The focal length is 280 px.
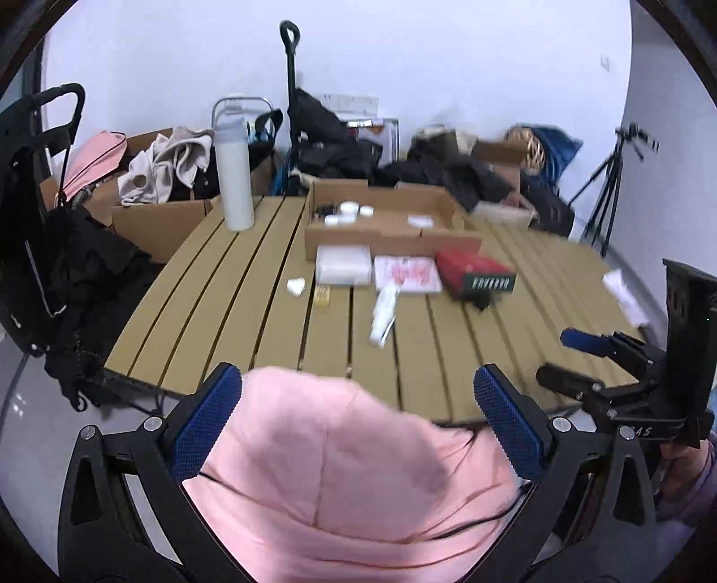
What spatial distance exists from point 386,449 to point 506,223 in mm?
746

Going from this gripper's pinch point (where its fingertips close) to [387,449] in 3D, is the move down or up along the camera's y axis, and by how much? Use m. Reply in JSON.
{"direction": "down", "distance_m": 0.090}

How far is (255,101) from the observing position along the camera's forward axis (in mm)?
907

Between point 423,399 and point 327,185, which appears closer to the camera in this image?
point 423,399

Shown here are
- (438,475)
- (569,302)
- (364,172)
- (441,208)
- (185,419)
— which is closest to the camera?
(185,419)

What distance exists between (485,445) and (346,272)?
0.299 meters

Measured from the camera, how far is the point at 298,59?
2.685 ft

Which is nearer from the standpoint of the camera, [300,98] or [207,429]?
[207,429]

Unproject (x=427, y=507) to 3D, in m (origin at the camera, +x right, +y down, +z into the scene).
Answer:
(0.058, 0.180, 0.166)

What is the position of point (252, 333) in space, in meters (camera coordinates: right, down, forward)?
(-0.137, 0.062, 0.345)

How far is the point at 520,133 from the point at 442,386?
1.126 meters

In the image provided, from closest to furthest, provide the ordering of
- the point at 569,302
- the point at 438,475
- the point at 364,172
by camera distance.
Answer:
the point at 438,475
the point at 569,302
the point at 364,172

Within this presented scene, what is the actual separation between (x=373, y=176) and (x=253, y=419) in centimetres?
67.9

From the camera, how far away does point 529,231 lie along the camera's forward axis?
0.672 metres

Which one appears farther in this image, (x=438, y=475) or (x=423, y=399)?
(x=423, y=399)

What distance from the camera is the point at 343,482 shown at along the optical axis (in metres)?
0.168

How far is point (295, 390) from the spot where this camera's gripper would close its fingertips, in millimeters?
107

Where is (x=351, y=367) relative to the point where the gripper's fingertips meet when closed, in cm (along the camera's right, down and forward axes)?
(-0.5, 6.3, 19.2)

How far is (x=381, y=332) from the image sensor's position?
35.2cm

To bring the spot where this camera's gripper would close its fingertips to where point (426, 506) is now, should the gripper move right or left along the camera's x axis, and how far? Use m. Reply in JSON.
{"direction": "right", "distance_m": 0.057}

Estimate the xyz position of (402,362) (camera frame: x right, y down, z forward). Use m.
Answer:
(0.058, 0.094, 0.333)

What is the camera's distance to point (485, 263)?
0.418 m

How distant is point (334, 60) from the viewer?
83.0 centimetres

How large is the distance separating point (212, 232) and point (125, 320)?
35.2cm

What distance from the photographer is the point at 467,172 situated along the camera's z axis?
651mm

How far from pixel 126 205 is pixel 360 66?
0.983 m

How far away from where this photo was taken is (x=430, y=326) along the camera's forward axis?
38.2 cm
